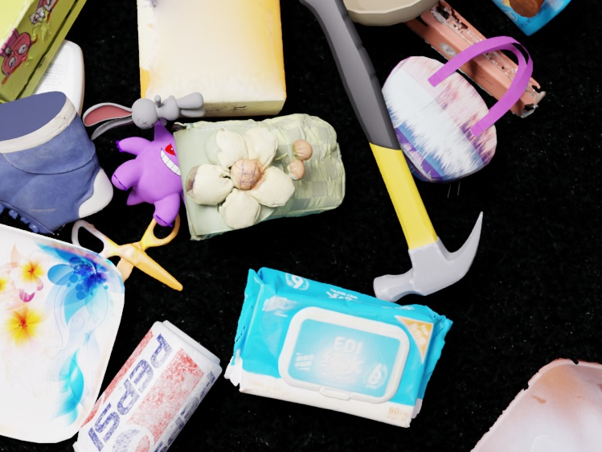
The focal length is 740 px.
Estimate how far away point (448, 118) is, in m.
0.737
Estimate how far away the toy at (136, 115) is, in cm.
69.5
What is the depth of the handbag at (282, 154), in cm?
70.9
